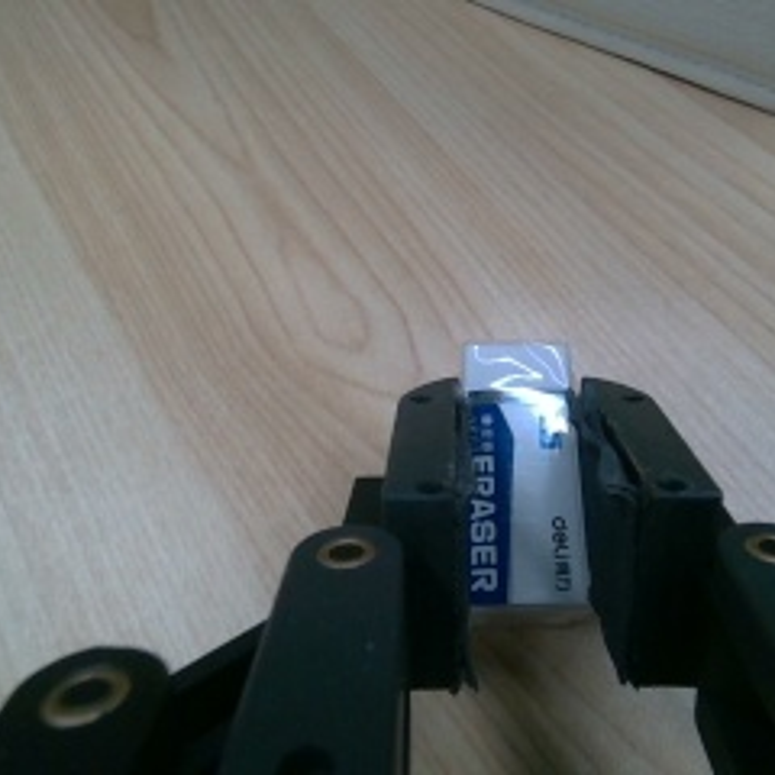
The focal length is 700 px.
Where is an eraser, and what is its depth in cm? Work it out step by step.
Location: (521, 485)
Edge pixels: (521, 342), (528, 607)
Apparent size = √((528 - 521)² + (607 - 342)²) = 265 px
Real size ≈ 3.4 cm
Distance from the camera = focal length · real size / apparent size = 700 · 3.4 / 265 = 9.0 cm
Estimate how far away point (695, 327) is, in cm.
13.0
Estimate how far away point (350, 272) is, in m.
0.135
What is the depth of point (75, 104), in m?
0.158
